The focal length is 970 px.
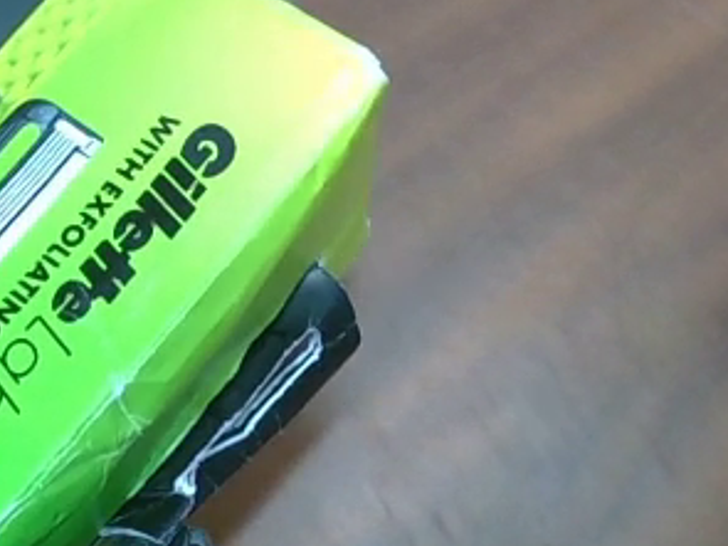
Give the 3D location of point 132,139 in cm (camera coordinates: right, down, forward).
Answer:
(-3.0, -1.7, 12.6)

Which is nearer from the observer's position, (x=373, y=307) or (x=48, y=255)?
(x=48, y=255)

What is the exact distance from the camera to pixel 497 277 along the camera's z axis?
0.20 metres

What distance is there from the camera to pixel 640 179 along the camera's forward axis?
210mm

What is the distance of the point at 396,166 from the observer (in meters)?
0.21

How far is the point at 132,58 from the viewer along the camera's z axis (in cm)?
13.0

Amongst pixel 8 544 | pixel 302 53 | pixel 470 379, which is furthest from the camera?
pixel 470 379

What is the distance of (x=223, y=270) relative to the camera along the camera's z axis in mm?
122

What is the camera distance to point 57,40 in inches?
5.13

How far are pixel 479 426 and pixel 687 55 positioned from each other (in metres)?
0.09

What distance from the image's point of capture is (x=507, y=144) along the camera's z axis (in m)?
0.21

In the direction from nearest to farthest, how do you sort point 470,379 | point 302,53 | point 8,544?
1. point 8,544
2. point 302,53
3. point 470,379

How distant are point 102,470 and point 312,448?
7.5 cm

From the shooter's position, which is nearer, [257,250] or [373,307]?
[257,250]

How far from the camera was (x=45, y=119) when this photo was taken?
0.13 metres

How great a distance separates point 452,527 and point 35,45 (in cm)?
11.2

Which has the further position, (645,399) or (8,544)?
(645,399)

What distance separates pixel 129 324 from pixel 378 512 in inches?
3.26

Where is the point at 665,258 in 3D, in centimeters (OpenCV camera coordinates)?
(5.9, -0.2, 20.4)

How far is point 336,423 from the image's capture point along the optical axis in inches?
7.40

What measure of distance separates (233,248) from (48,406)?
0.101 ft

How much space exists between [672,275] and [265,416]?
0.325 ft

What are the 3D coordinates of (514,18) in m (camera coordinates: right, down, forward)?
(0.032, -0.055, 0.224)
